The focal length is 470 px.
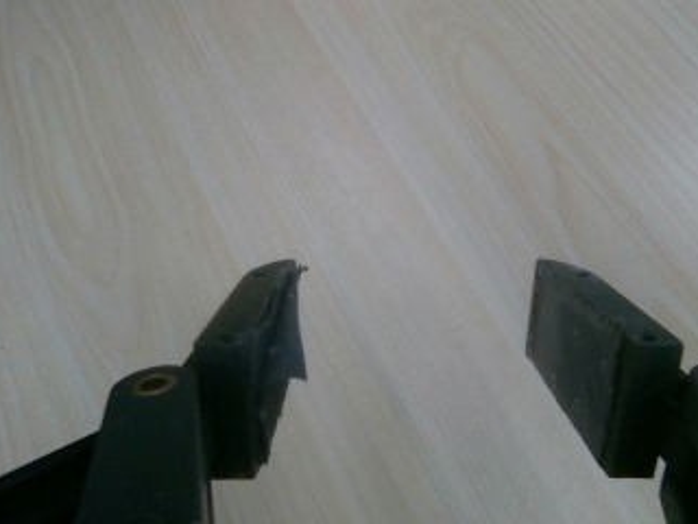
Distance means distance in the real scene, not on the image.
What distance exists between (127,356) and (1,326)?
0.050 metres

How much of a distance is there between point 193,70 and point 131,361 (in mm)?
141

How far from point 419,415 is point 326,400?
0.118 feet

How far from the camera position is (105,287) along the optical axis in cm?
19.2

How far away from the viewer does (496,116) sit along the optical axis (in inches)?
9.00

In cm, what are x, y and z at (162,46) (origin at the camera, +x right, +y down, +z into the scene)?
(-9.2, -10.7, 23.9)

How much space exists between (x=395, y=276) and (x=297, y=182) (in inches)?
2.41

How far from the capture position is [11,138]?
0.216 m

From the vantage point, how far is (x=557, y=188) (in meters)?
0.214

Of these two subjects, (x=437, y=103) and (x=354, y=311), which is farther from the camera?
(x=437, y=103)

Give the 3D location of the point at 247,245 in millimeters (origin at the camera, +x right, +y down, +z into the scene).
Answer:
(-42, -7, 201)

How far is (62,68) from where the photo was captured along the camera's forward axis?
231mm

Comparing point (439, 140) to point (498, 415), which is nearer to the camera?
point (498, 415)

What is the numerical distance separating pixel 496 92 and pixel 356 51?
0.074 metres

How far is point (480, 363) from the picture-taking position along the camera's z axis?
185 mm

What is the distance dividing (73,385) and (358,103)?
0.557ft

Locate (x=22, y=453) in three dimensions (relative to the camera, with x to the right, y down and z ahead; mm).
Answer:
(-114, 67, 170)

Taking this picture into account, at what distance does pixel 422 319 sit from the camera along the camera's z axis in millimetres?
191

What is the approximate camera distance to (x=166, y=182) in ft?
0.689

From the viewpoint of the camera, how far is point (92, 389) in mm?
178
